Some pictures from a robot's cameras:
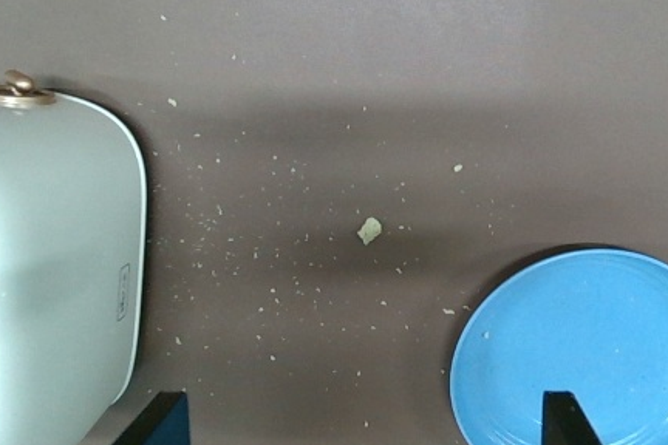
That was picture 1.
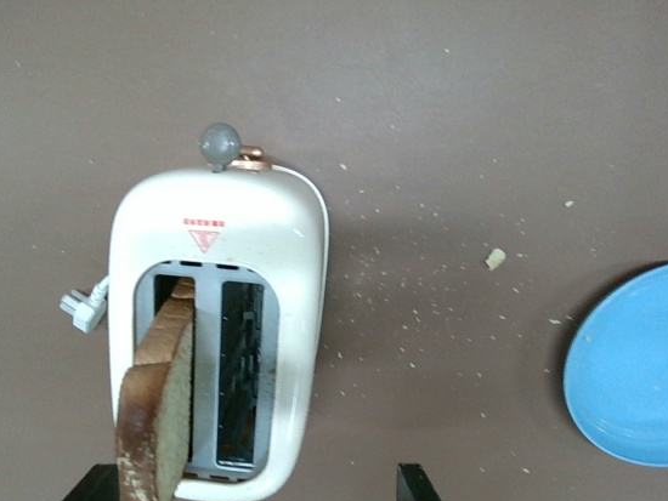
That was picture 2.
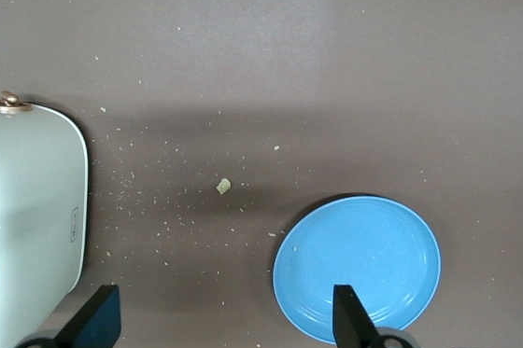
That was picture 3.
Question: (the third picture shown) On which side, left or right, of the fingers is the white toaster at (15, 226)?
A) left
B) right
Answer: A) left

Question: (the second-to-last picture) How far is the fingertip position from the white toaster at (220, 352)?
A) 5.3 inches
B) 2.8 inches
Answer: A) 5.3 inches

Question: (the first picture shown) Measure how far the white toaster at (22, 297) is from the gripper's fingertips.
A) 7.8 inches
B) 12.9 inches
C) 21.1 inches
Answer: A) 7.8 inches

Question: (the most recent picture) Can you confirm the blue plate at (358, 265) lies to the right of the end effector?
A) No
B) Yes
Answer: B) Yes

